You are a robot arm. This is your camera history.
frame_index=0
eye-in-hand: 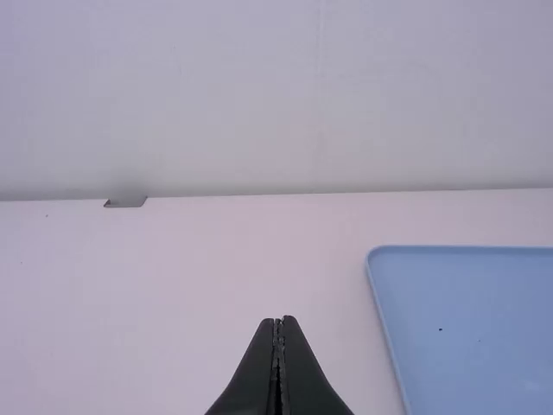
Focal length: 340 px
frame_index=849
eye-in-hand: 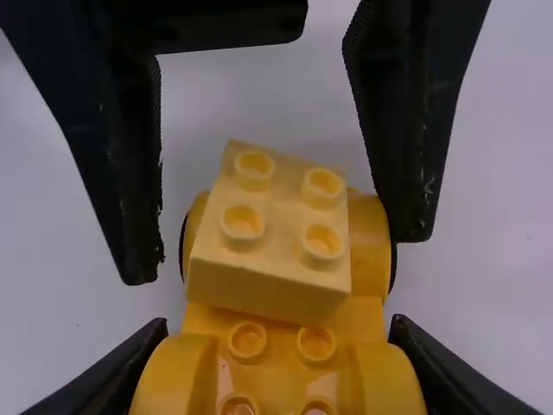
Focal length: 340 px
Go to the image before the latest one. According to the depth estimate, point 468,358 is 0.297 meters from the camera.
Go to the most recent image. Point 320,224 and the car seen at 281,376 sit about 0.034 meters from each other.
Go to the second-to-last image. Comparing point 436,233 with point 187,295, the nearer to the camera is point 187,295.
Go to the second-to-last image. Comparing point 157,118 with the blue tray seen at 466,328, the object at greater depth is point 157,118.
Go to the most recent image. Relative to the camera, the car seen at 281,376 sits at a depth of 0.072 meters.
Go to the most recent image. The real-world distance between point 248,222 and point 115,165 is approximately 0.030 meters.
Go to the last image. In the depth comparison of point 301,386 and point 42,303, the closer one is point 301,386.
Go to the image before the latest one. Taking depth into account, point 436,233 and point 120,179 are 0.514 meters apart.
